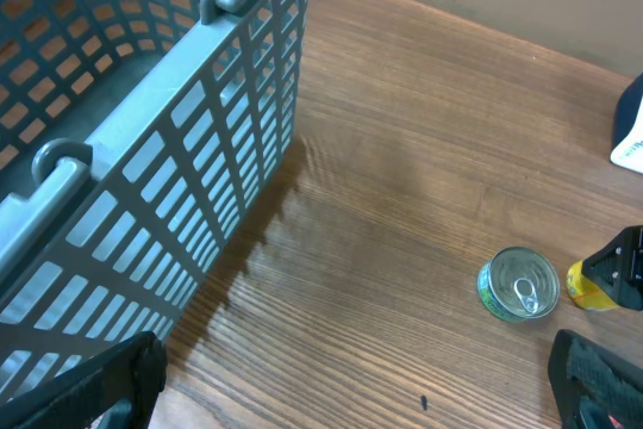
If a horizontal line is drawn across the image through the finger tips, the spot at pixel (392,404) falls below it.
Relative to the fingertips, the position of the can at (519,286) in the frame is higher.
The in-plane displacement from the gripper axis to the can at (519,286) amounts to 16.5 centimeters right and 16.5 centimeters down.
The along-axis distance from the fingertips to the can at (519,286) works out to 24.9 centimeters.
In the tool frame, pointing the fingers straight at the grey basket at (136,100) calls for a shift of 8.6 centimeters left and 4.6 centimeters up.
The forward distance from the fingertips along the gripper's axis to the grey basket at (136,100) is 8.4 centimeters.
